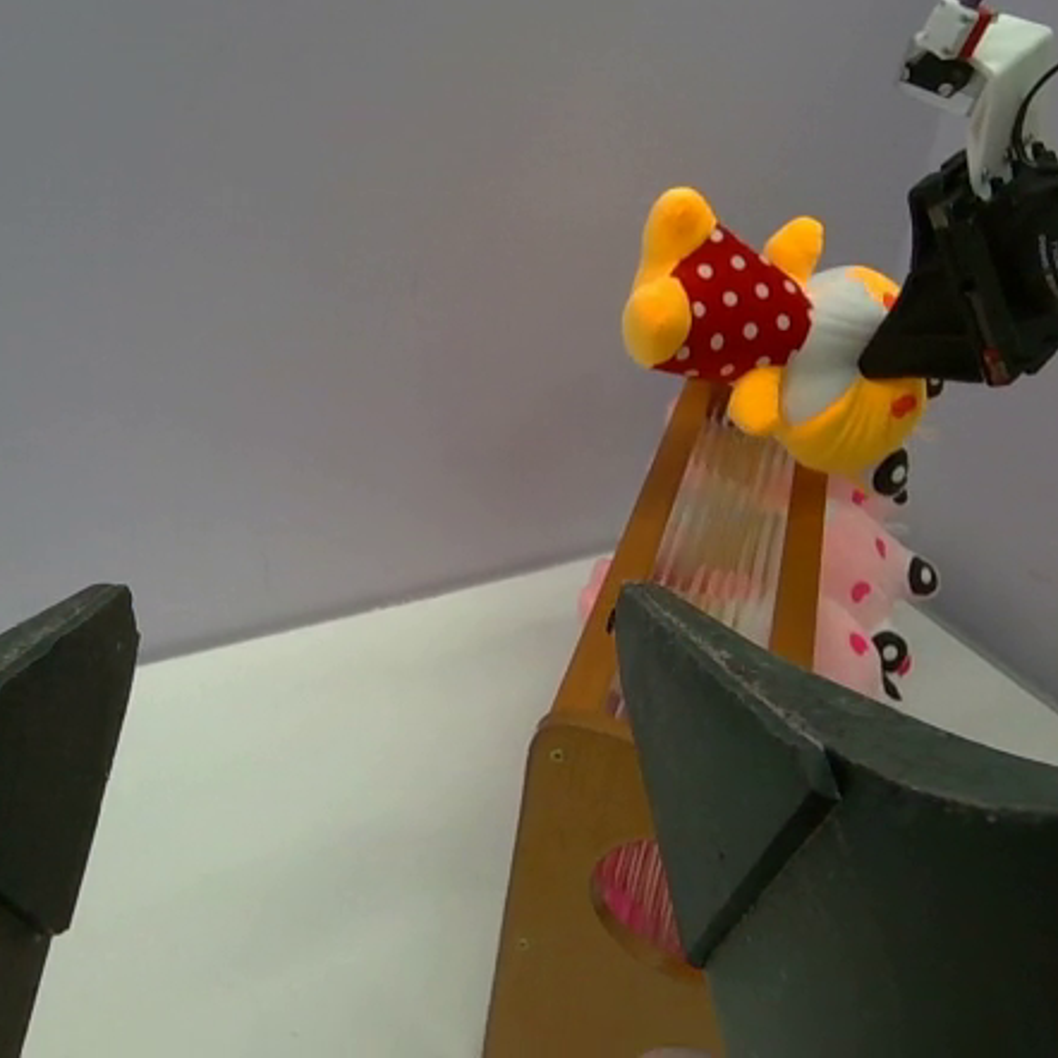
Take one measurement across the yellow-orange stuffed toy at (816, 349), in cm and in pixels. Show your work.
Real size ≈ 18.1 cm
Edge pixels: (644, 238), (920, 416)
Apparent size = √((920 - 644)² + (416 - 238)²) = 328 px
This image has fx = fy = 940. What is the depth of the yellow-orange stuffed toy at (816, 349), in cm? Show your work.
Depth = focal length · real size / apparent size = 940 · 18.1 / 328 = 51.9 cm
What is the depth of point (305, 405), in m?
0.77
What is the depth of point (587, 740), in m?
0.37
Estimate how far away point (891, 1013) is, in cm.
7.2
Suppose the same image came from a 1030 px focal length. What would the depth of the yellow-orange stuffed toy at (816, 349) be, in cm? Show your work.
Depth = focal length · real size / apparent size = 1030 · 18.1 / 328 = 56.8 cm
